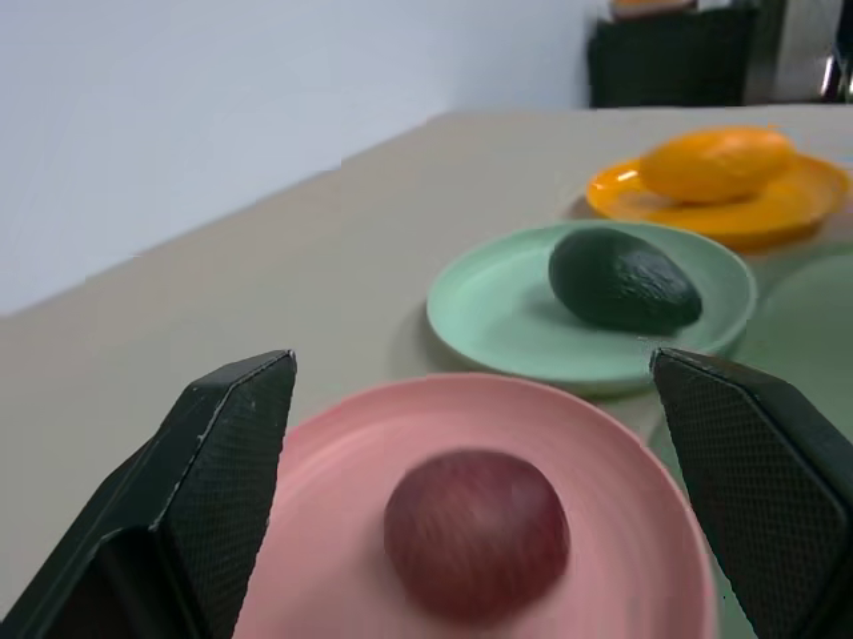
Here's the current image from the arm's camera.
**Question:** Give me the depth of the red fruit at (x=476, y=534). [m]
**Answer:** ~0.16 m

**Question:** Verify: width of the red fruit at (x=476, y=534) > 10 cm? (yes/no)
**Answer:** no

